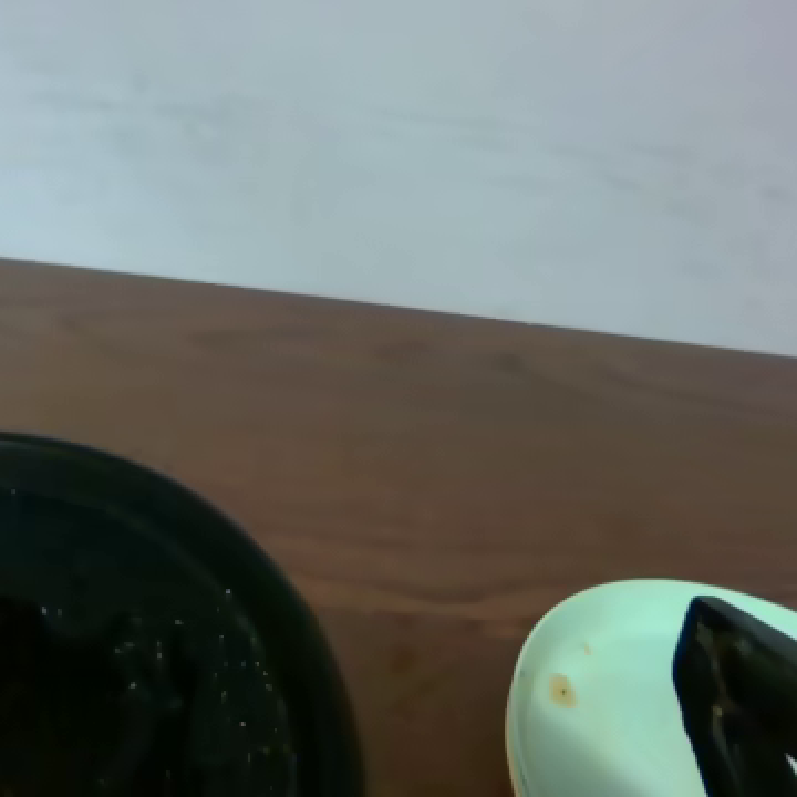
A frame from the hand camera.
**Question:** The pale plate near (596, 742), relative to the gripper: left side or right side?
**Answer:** right

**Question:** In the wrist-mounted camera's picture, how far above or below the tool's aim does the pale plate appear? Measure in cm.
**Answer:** down by 15.5 centimetres

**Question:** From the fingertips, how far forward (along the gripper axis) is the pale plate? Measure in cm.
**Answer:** 11.6 centimetres

